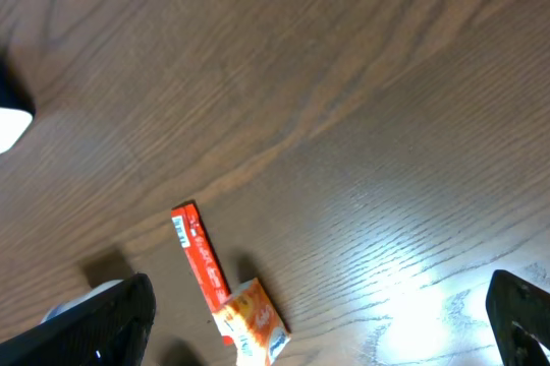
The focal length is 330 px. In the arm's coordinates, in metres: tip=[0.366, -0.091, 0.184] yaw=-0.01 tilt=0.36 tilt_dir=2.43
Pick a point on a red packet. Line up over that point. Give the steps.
Red packet: pixel (194, 239)
Where the gripper would land: (380, 179)
Gap right in the picture ~ -0.183 m
Gap up in the picture ~ -0.073 m
Picture right, in the arm's axes = (cos(yaw), sin(yaw)) = (cos(-0.01), sin(-0.01)) = (1.000, -0.010)
Picture up, in the arm's axes = (-sin(yaw), cos(yaw)) = (0.010, 1.000)
Move = gap right * picture right + gap up * picture up = -0.183 * (1.000, -0.010) + (-0.073) * (0.010, 1.000) = (-0.184, -0.071) m
Target = tip + move = (0.366, -0.091) + (-0.184, -0.071) = (0.182, -0.162) m
Length of the move = sqrt((-0.184)**2 + (-0.071)**2) = 0.197 m
Lined up before moving (within 0.02 m)? 0.197 >= 0.02, so no
